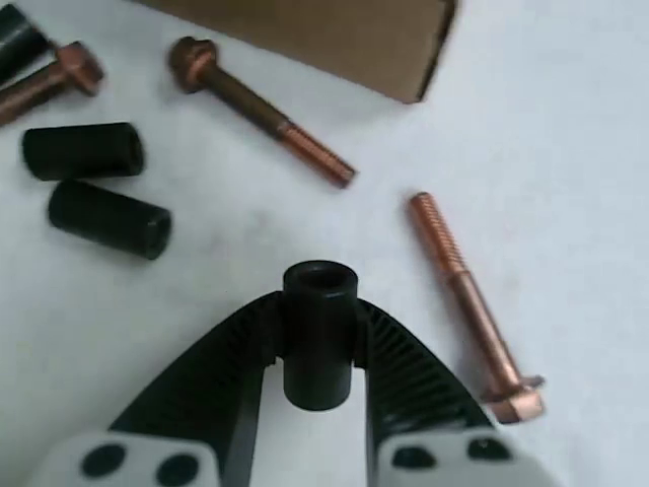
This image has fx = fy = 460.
* **the upright black sleeve @ (319, 329) range from camera (centimetres):** 11.9
* **point (168, 394)–the upright black sleeve @ (319, 329) distance (centimetres):** 4.1
* **depth reading for point (206, 239) (centimetres):** 15.7
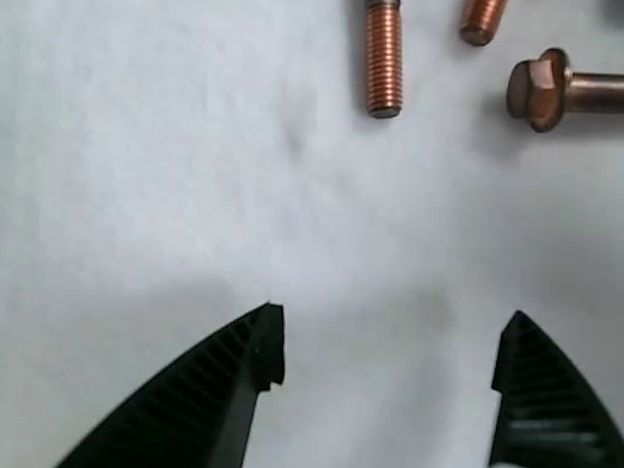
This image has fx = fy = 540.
* **the worktop @ (105, 137) range from camera (centimetres):** 15.1
* **point (37, 86)–the worktop @ (105, 137) distance (centimetres):** 2.7
* **depth reading for point (98, 402) (centimetres):** 13.9
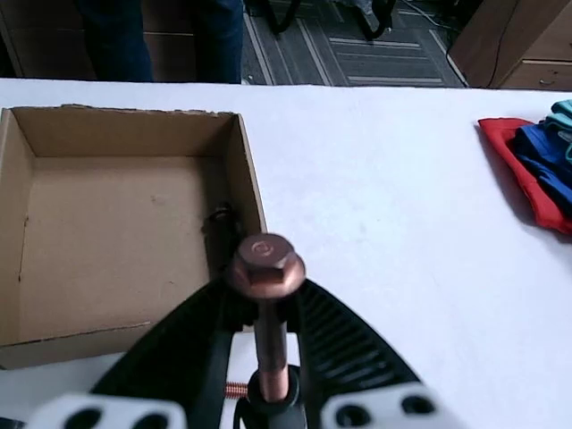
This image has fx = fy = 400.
* **point (385, 365) range from camera (centimetres):** 8.8
* **point (213, 164)–the box @ (117, 224) distance (centimetres):** 9.3
* **depth reading for the box @ (117, 224) (centimetres):** 29.7
